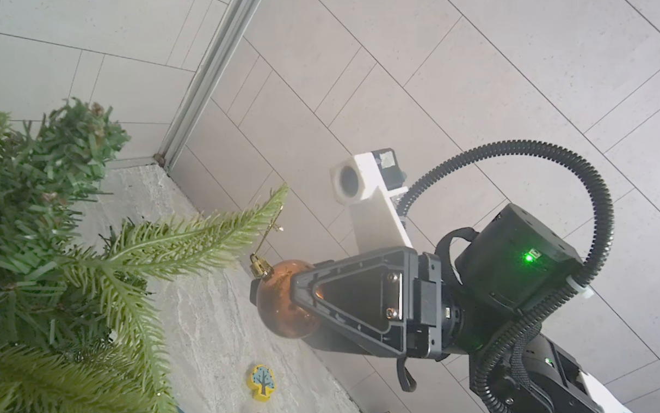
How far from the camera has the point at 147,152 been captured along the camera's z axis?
0.762 meters

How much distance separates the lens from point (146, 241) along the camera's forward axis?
16.2 cm

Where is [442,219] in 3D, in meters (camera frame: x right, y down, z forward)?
(0.187, 0.027, 0.645)

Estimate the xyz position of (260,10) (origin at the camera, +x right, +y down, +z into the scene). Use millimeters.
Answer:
(-129, -322, 689)

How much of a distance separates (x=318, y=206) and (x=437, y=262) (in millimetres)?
466

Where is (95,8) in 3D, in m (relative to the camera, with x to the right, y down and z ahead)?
(-0.318, -0.246, 0.496)

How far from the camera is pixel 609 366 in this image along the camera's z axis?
1.945 feet

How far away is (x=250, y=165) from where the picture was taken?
0.750 m

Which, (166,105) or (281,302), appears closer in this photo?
(281,302)

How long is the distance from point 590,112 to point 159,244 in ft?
1.971

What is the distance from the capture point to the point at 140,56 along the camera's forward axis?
0.598m

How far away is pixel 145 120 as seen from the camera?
70.0cm

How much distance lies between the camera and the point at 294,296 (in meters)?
0.215

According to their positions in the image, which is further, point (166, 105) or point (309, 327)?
point (166, 105)

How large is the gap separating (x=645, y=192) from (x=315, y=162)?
1.596 feet

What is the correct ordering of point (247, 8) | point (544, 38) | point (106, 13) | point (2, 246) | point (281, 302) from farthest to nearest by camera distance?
point (247, 8), point (544, 38), point (106, 13), point (281, 302), point (2, 246)

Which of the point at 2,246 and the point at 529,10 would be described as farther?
the point at 529,10

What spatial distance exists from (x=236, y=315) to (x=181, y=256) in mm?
506

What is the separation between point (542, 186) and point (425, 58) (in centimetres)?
25.5

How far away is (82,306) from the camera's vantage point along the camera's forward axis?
155mm

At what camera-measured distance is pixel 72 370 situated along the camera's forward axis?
0.131 metres

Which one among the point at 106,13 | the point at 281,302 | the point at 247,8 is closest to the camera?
the point at 281,302

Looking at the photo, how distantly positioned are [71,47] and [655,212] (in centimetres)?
83.3
